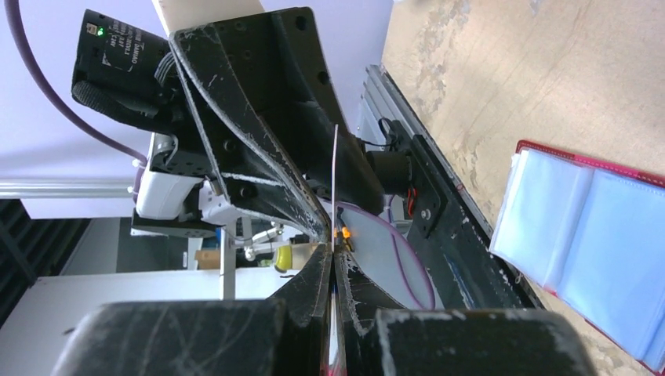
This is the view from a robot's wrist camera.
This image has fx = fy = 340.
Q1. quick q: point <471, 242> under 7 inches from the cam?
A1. no

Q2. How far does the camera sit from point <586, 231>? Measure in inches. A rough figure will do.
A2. Roughly 9 inches from the viewpoint.

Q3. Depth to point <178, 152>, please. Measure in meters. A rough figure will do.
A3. Roughly 0.29 meters from the viewpoint.

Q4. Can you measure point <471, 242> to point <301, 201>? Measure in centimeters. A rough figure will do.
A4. My estimate is 26 centimeters.

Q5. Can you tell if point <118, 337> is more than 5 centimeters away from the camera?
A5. no

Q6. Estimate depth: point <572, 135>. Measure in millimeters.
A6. 237 millimeters.

